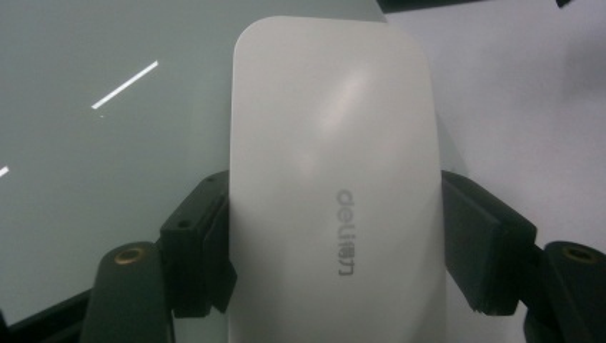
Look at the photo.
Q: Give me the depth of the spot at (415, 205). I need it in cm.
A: Maybe 8.1 cm.
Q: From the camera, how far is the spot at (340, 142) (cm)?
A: Roughly 8.4 cm.
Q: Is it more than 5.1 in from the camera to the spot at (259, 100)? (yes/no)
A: no
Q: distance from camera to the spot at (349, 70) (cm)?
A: About 9.2 cm from the camera.
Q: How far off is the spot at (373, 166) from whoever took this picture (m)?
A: 0.083 m or so.
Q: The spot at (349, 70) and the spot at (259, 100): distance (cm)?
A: Approximately 2.9 cm.
